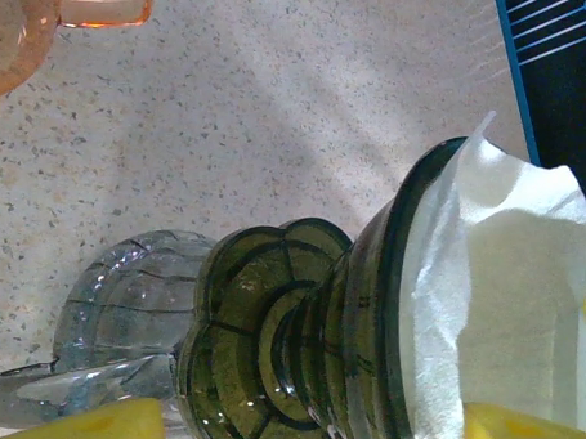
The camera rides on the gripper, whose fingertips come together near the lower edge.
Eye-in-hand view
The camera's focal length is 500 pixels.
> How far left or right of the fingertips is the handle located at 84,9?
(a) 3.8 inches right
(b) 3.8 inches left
(b) 3.8 inches left
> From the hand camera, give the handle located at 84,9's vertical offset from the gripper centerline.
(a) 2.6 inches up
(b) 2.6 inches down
(a) 2.6 inches up
